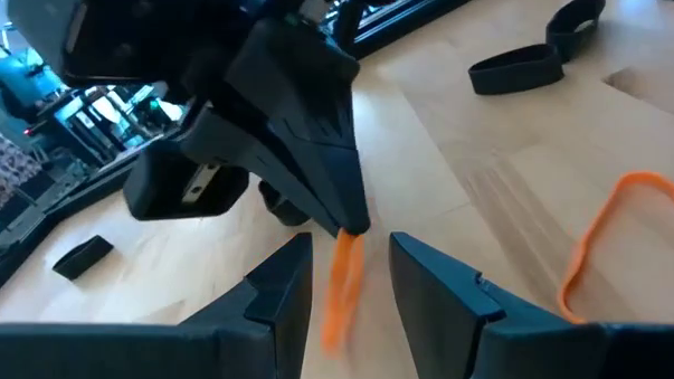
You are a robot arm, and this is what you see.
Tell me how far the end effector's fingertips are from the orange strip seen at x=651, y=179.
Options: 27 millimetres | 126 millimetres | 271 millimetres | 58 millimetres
126 millimetres
